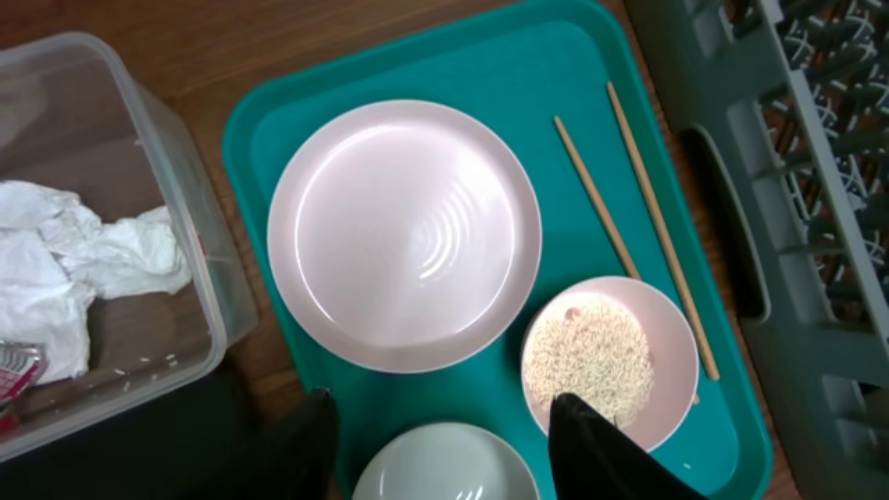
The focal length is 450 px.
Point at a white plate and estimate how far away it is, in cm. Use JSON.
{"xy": [406, 214], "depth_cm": 32.4}
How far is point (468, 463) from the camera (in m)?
0.317
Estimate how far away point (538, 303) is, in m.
0.335
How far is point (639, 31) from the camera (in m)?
0.349
